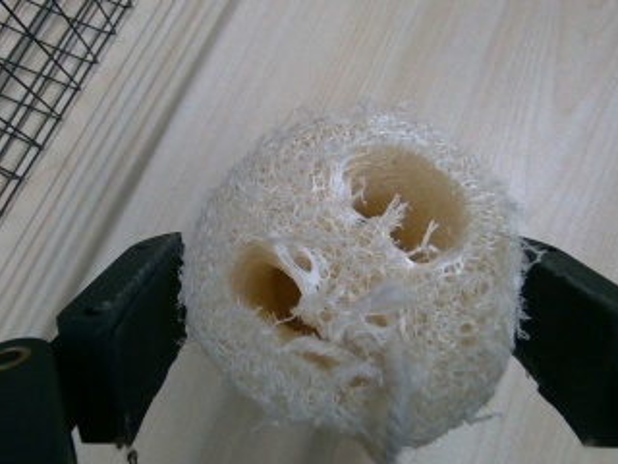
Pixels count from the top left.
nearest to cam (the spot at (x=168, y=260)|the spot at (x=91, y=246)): The spot at (x=168, y=260).
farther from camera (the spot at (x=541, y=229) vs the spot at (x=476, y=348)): The spot at (x=541, y=229).
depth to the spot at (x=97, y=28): 16.6 cm.
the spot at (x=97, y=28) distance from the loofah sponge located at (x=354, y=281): 16.0 cm.
